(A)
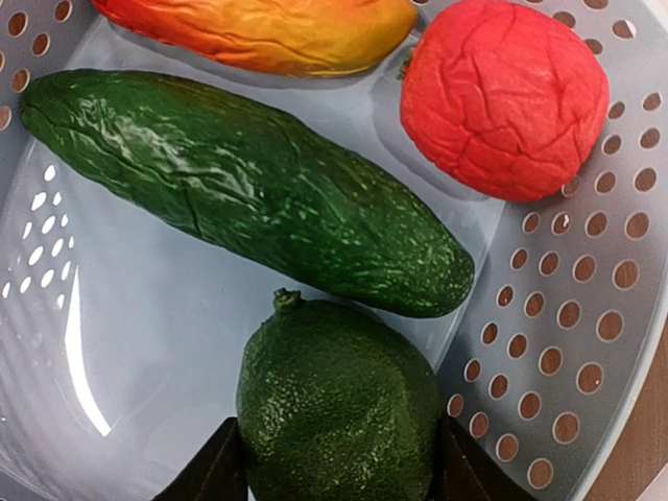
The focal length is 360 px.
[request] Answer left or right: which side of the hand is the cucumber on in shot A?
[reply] left
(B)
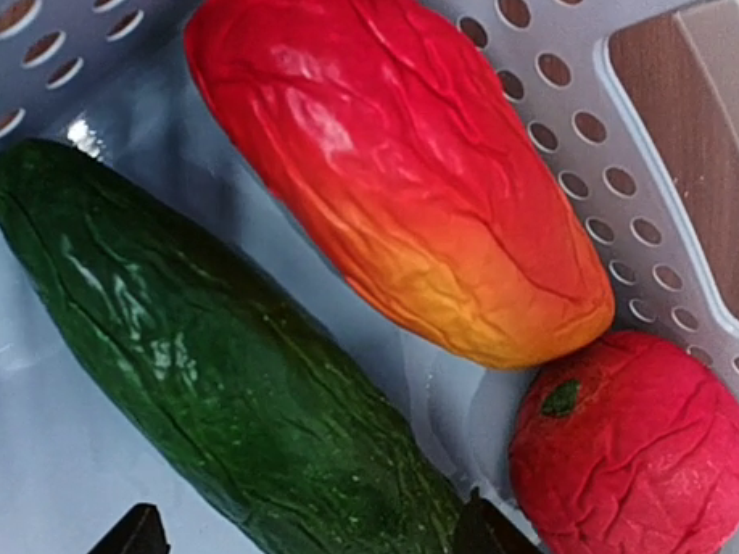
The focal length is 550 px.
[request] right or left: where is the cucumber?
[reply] left
